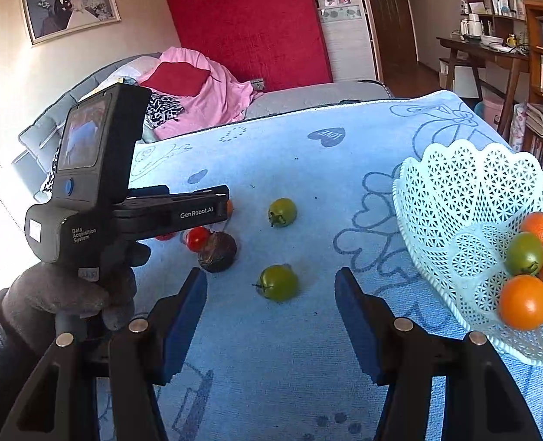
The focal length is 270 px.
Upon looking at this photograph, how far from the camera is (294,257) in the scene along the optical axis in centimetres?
23.7

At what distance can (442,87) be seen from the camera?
2.208 metres

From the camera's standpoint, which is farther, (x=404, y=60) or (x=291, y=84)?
(x=404, y=60)

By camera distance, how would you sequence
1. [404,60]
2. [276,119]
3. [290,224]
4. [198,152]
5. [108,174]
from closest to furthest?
1. [108,174]
2. [290,224]
3. [198,152]
4. [276,119]
5. [404,60]

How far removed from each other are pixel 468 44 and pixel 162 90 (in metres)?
2.202

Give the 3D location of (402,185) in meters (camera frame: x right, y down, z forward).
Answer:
(0.093, -0.024, 0.173)

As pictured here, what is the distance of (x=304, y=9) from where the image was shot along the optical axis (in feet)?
7.243

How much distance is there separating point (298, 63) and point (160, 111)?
2.026 metres

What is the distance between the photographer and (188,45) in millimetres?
2768

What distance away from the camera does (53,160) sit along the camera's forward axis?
1.241 metres

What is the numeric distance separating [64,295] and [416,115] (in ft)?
1.608

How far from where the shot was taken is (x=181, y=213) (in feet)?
0.556

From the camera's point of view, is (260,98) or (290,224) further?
(260,98)

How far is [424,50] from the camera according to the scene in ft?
11.182

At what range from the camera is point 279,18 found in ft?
7.639

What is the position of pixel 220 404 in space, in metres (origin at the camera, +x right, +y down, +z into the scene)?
(-0.034, 0.127, 0.150)

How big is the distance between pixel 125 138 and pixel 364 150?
0.971 ft

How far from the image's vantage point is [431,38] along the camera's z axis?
2887 mm

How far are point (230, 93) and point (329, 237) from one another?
1.939 meters

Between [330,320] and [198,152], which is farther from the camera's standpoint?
[198,152]

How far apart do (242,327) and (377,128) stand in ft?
1.141

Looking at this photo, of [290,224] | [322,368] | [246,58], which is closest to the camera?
[322,368]

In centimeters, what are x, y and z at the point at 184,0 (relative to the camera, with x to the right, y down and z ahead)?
(-109.6, -276.5, 238.9)
